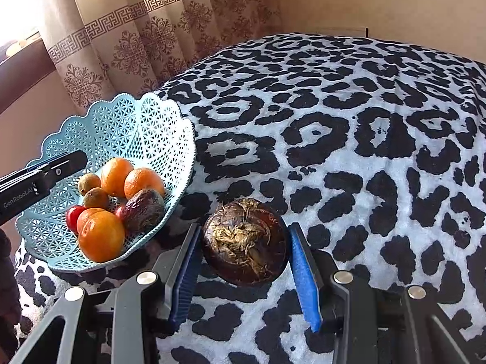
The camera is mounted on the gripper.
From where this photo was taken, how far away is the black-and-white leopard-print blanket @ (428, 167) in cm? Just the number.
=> 19.1
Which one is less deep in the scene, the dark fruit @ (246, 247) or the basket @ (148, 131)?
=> dark fruit
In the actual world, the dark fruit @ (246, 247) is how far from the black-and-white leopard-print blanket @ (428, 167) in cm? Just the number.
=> 19.4
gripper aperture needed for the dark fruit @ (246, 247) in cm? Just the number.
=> 3.9
